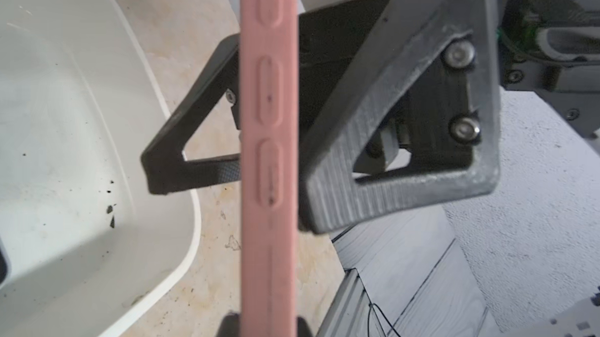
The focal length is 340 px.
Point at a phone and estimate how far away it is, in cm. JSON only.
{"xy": [269, 125], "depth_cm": 6.1}
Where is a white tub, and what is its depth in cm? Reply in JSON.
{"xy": [92, 46], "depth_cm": 32.0}
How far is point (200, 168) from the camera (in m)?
0.13
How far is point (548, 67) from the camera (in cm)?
16.7
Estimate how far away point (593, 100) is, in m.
0.18
